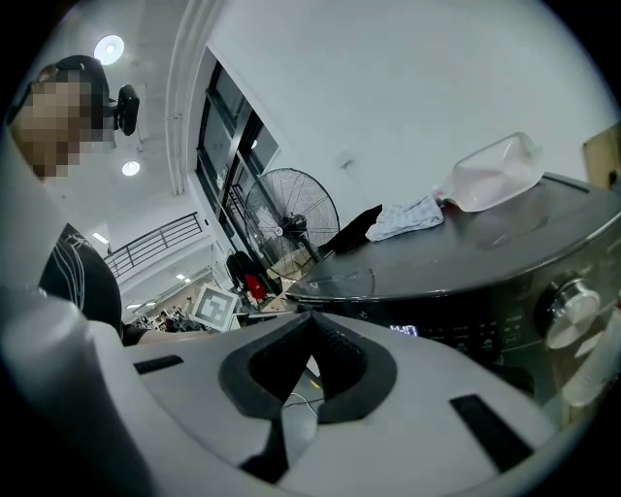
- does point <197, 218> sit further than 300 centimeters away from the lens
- Yes
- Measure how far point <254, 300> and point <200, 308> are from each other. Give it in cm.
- 344 centimeters
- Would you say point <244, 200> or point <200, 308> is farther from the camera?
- Point <244, 200>
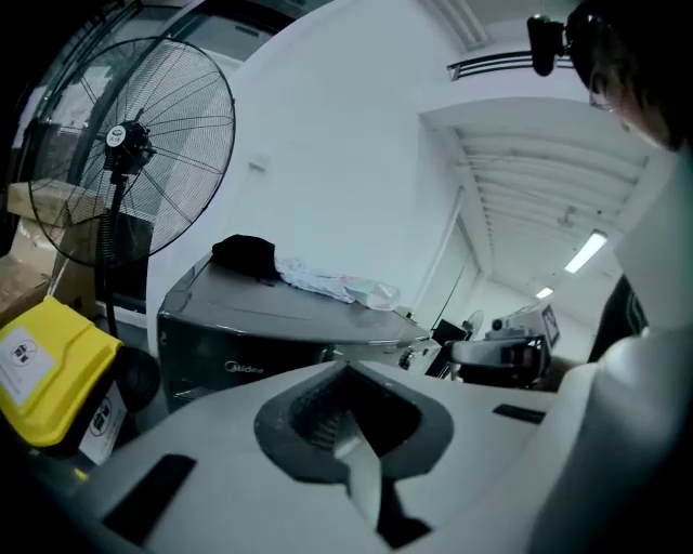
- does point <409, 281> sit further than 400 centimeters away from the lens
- No
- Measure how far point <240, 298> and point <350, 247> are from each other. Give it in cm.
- 93 centimeters
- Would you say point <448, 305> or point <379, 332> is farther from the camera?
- Point <448, 305>
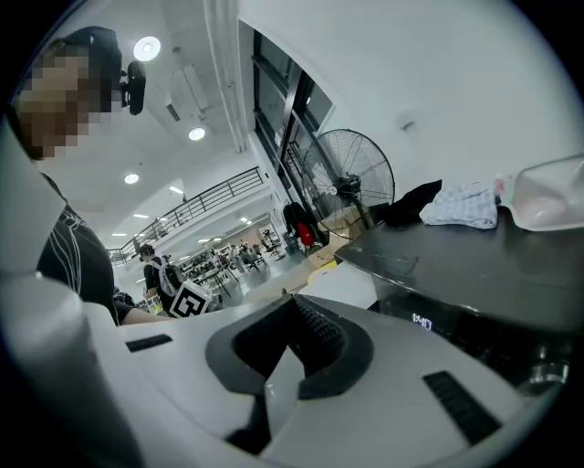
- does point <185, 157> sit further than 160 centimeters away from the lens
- Yes
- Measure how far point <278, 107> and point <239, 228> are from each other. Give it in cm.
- 425 centimeters
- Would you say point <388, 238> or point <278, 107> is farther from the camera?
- Point <278, 107>
